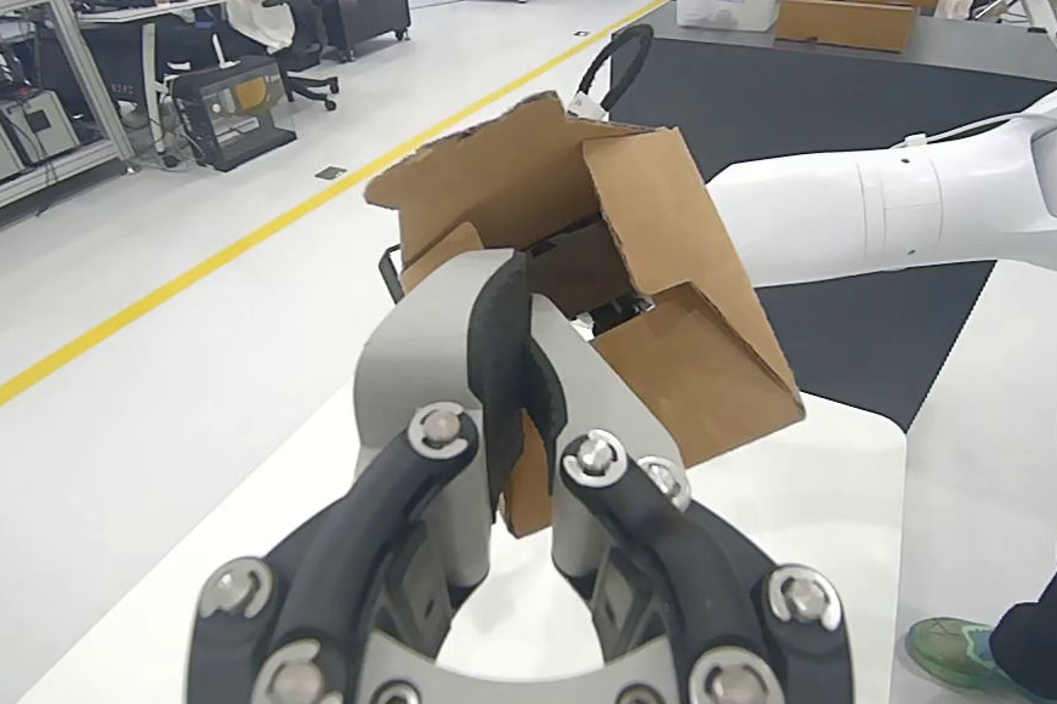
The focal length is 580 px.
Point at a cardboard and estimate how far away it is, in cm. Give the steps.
Pixel: (853, 24)
Edges: (776, 15), (912, 29)
Span in pixels = √((912 - 776)² + (29 - 15)²) = 137 px
Physical span ≈ 21.3 cm
Distance from the camera = focal length × physical span / span in pixels = 580 × 21.3 / 137 = 90.2 cm
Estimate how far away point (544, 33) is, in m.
4.69
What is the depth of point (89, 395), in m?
1.66
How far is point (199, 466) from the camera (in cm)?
144.7
